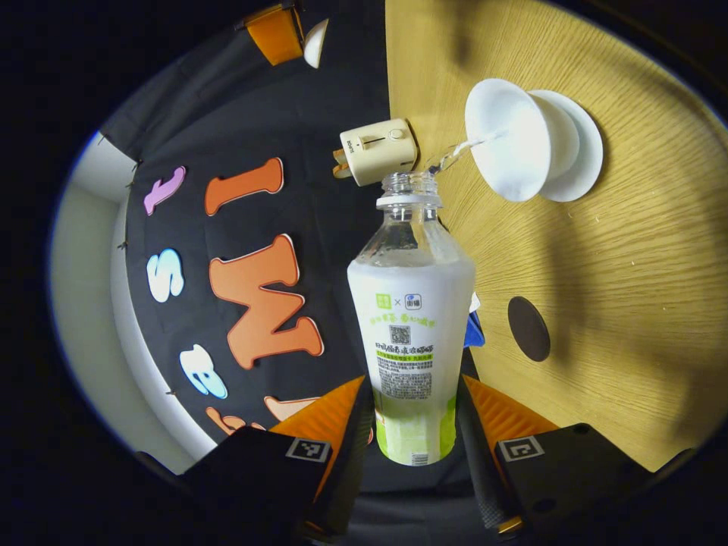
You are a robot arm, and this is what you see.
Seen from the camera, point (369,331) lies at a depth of 10.6 centimetres.
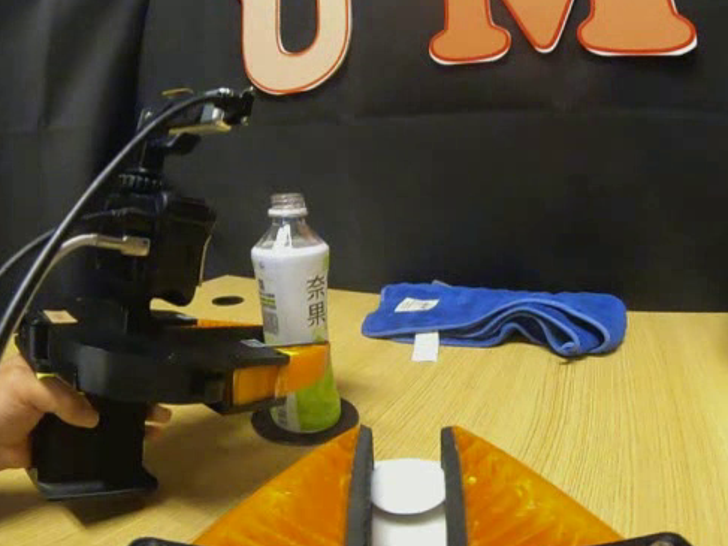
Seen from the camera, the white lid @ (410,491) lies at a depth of 12.0 centimetres.
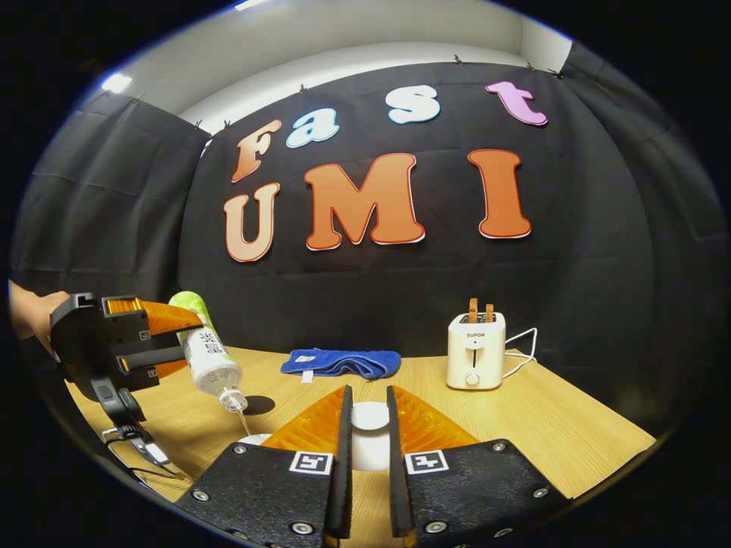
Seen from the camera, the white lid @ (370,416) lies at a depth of 10.9 centimetres.
